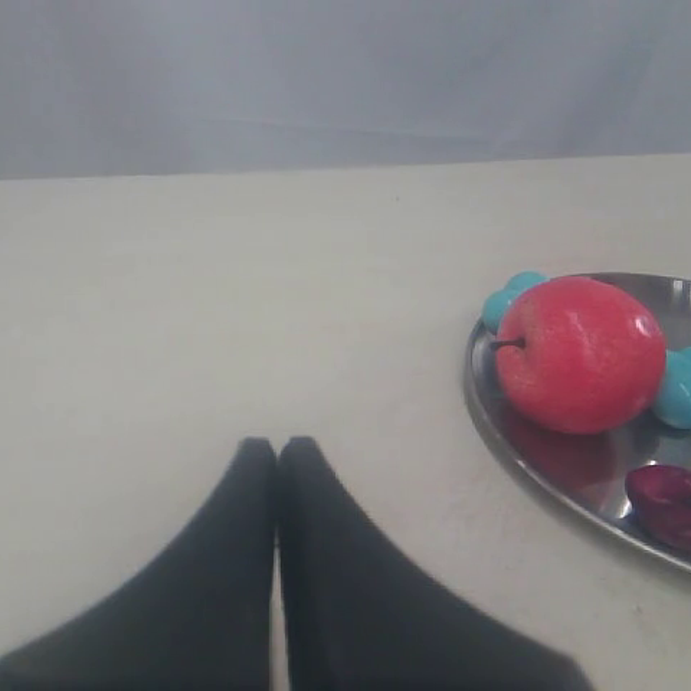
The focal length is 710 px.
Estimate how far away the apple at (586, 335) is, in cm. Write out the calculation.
True span ≈ 7.5 cm
Endpoints: (555, 430), (604, 284)
Span in pixels = √((604 − 555)² + (430 − 284)²) = 154 px
Depth = focal length × true span / span in pixels = 710 × 7.5 / 154 = 34.6 cm
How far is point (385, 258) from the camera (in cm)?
53.8
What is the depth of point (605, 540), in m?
0.320
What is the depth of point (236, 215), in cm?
59.9
